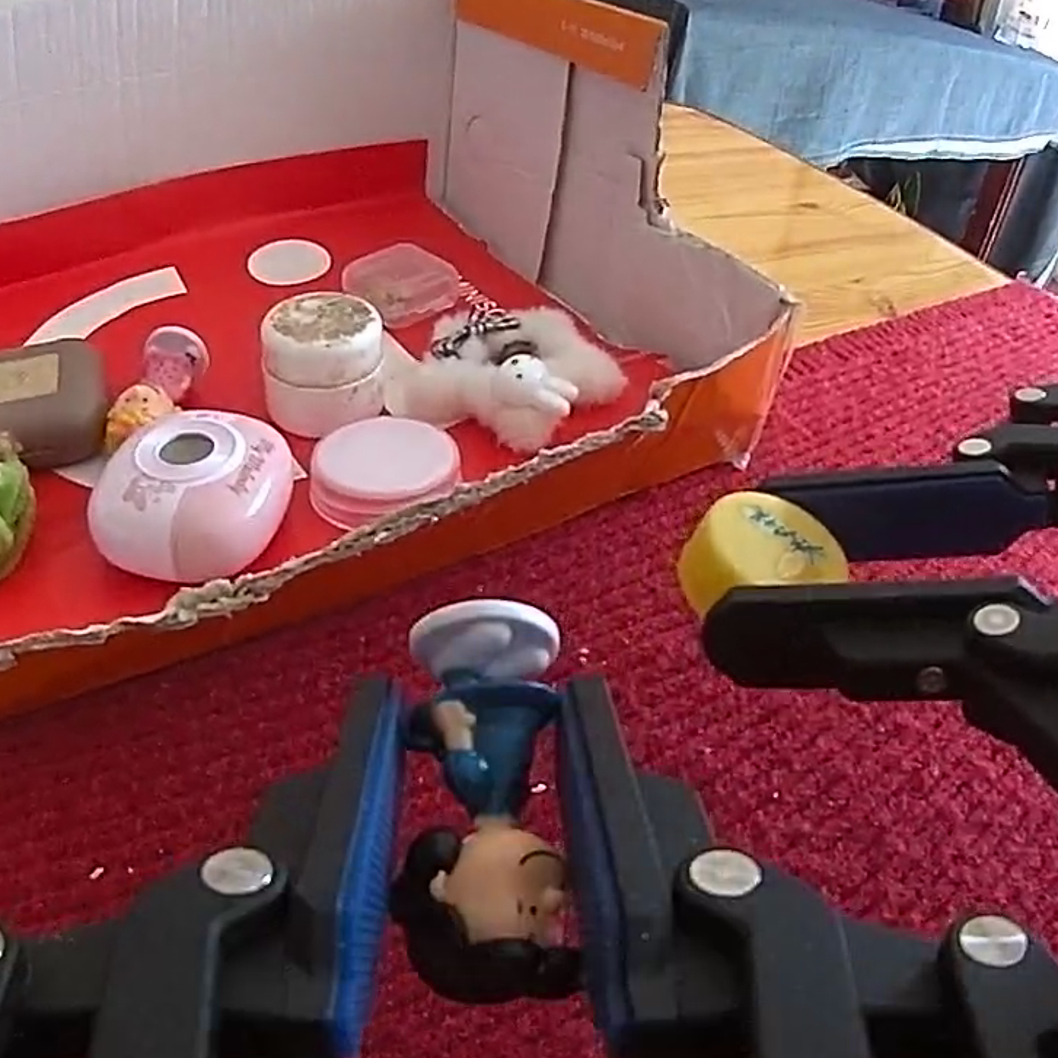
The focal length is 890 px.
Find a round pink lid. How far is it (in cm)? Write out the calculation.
Pixel: (386, 471)
Endpoints: (309, 492), (452, 440)
Apparent size = √((452 - 309)² + (492 - 440)²) = 152 px
Actual size ≈ 4.0 cm
Distance = focal length · actual size / apparent size = 890 · 4.0 / 152 = 23.4 cm
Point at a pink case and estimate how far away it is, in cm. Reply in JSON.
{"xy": [190, 497], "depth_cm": 19.0}
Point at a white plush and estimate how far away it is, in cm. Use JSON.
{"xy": [518, 376], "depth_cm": 24.2}
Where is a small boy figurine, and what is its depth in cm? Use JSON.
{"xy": [488, 818], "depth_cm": 10.7}
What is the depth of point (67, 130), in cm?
28.9
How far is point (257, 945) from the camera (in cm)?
7.2
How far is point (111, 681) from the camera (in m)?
0.178
